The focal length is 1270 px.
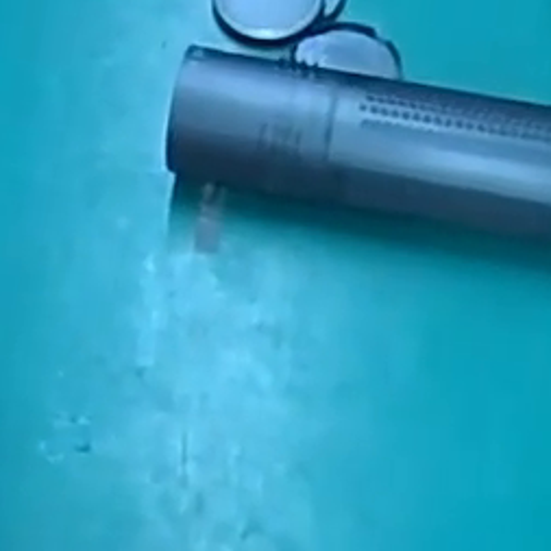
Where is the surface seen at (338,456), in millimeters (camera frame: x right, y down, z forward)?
(24, 69, 510)

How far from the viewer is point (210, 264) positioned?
53.9cm

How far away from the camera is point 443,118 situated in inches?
20.30

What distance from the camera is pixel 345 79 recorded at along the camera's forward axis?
524 millimetres

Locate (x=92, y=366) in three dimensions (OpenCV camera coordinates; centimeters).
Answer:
(-7.4, 3.7, 51.7)

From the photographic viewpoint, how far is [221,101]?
0.52 meters

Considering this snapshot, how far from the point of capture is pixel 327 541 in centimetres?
49.8

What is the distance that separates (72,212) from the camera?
54.5 cm

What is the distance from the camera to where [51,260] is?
537 millimetres

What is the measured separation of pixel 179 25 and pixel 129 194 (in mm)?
91

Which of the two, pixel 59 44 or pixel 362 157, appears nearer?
pixel 362 157

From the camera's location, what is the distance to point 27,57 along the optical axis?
0.58 meters

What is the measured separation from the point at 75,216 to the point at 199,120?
72mm

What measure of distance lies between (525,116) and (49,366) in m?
0.21

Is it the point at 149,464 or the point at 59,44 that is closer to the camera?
the point at 149,464

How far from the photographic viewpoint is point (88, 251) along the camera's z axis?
53.9 centimetres

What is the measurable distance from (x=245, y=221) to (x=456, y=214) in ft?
0.29

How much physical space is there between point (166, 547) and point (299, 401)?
0.08 metres

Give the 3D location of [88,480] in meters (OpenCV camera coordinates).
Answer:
(-0.073, 0.079, 0.499)

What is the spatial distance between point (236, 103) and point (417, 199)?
0.08 meters

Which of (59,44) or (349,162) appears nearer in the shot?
(349,162)
